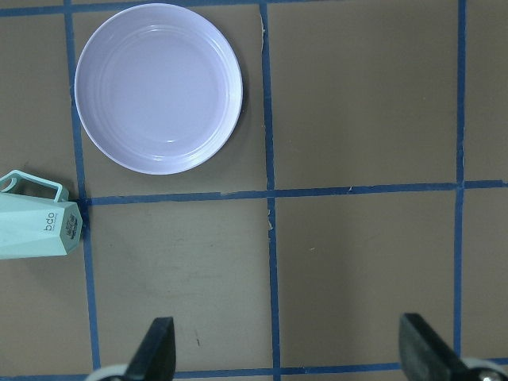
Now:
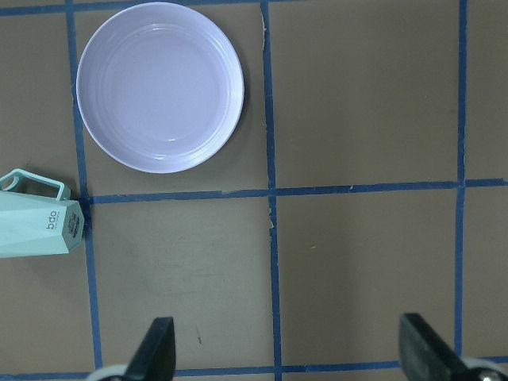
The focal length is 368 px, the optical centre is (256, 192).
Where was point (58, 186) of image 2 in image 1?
[56, 188]
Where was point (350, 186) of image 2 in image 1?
[349, 188]
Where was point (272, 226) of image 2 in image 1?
[271, 228]
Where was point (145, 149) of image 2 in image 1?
[144, 150]
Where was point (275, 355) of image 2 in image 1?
[273, 356]
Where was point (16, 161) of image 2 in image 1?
[14, 162]
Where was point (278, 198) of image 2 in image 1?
[276, 199]
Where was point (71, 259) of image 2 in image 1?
[69, 260]
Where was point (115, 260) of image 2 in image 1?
[113, 262]
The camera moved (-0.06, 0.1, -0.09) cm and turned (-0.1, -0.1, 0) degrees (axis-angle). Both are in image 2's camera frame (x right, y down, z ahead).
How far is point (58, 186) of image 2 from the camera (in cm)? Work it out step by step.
Same point in image 1: (56, 188)
Lens distortion: small
Corrected for the turn = (56, 188) rotated by (0.1, 0.1, 0) degrees = (57, 187)
Shift in x = 57 − 58 = -1 px, too small to triangulate
Estimated depth ≈ 47.0 cm
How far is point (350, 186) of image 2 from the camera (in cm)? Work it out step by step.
Same point in image 1: (349, 188)
Lens distortion: small
Corrected for the turn = (349, 188) rotated by (0.1, 0.1, 0) degrees = (350, 187)
Shift in y = 187 − 186 = 1 px, too small to triangulate
Estimated depth ≈ 47.0 cm
